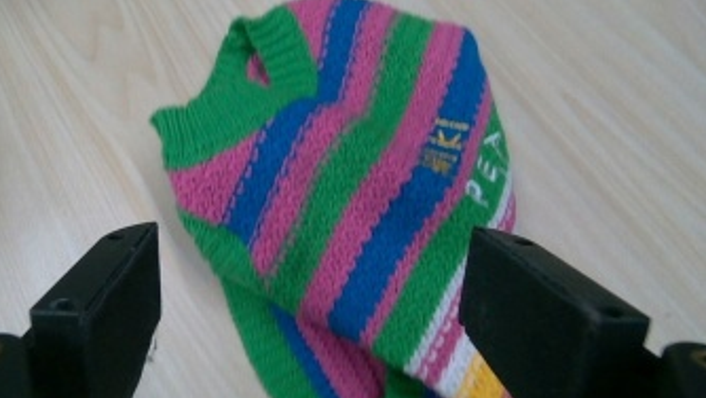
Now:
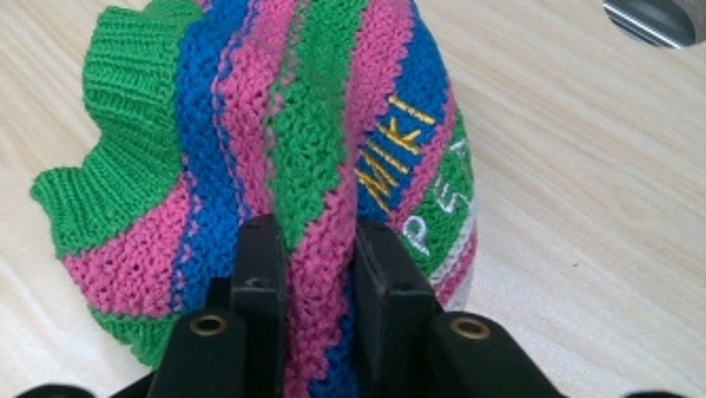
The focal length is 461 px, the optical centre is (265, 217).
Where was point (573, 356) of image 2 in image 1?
hidden
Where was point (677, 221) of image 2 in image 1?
out of view
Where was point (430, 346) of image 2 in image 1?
on the gripper
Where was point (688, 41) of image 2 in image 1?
out of view
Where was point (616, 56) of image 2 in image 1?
out of view
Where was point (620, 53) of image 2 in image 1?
out of view
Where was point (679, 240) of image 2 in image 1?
out of view
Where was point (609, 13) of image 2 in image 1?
out of view
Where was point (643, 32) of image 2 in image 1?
out of view
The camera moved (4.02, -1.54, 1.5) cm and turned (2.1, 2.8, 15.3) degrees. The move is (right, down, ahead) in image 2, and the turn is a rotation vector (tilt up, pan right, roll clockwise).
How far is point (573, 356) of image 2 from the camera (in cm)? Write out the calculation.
In image 1: hidden, so can't triangulate
Depth ≈ 16.4 cm
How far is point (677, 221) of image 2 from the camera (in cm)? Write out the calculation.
In image 1: out of view, so can't triangulate
Depth ≈ 17.4 cm
